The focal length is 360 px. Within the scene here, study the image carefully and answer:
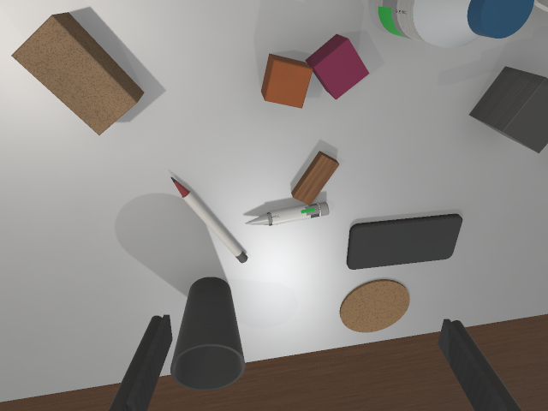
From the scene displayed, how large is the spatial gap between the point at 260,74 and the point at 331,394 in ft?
5.897

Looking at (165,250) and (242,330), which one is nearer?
(165,250)

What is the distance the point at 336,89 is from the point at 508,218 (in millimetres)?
318

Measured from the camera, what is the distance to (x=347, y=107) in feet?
1.194

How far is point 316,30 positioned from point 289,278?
295mm

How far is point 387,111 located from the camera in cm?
37.2

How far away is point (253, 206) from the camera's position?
40.9 centimetres

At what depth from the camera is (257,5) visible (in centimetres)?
30.7

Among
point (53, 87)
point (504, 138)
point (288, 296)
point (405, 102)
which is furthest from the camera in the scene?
point (288, 296)

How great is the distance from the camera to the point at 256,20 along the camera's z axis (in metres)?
0.313

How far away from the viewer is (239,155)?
375mm

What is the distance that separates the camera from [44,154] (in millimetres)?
348

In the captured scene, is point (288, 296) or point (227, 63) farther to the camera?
point (288, 296)

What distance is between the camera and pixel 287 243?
44.3 centimetres

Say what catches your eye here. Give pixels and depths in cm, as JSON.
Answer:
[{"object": "cube", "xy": [337, 66], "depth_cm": 30.7}, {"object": "block", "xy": [314, 178], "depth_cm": 38.8}, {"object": "bottle", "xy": [449, 19], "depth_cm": 22.1}, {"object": "marker", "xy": [292, 214], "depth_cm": 40.5}, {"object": "cup", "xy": [208, 329], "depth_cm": 37.2}, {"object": "box", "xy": [78, 72], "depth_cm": 28.2}]

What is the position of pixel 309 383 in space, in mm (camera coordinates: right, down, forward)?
(167, 835, 1693)

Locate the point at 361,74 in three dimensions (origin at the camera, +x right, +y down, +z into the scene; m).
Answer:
(0.076, -0.114, 0.313)

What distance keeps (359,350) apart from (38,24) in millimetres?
1648
